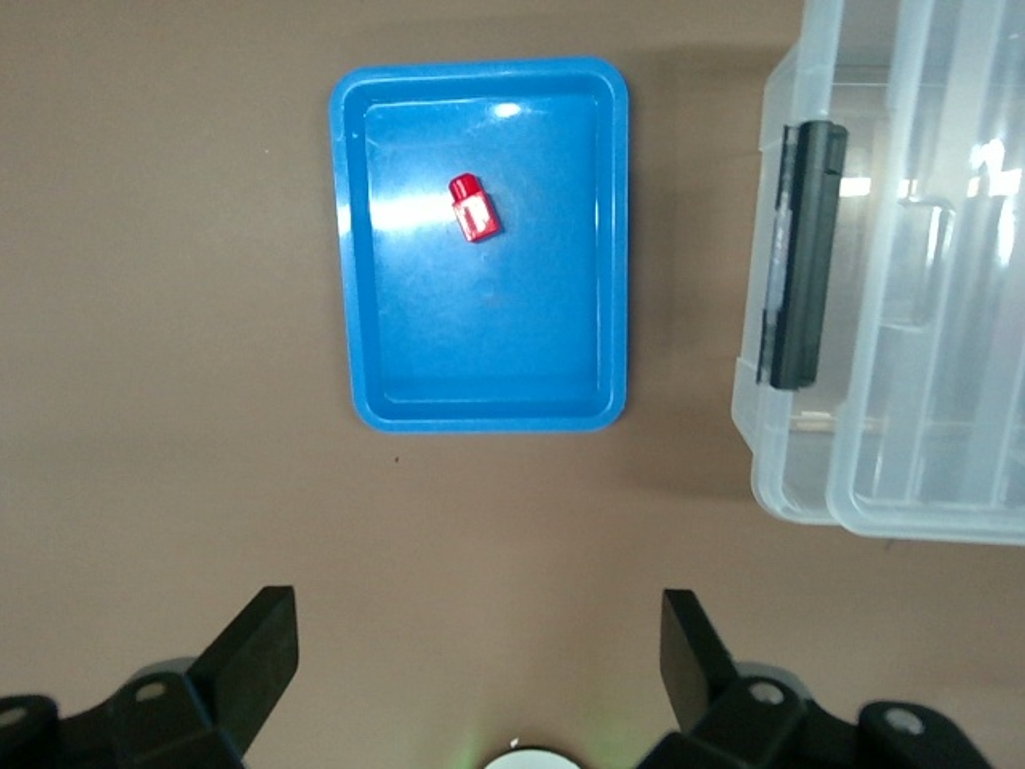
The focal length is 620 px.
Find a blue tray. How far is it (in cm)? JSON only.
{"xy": [497, 332], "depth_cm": 60.7}
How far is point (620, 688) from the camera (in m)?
0.686
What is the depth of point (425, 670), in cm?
69.3
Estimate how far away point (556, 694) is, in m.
0.691
